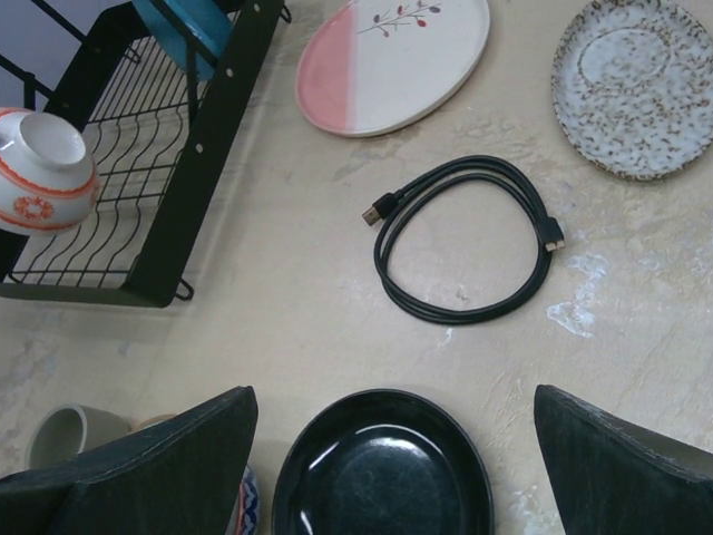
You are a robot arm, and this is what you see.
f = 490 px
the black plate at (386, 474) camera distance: 318 millimeters
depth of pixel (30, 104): 625 millimeters
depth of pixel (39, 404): 518 millimeters
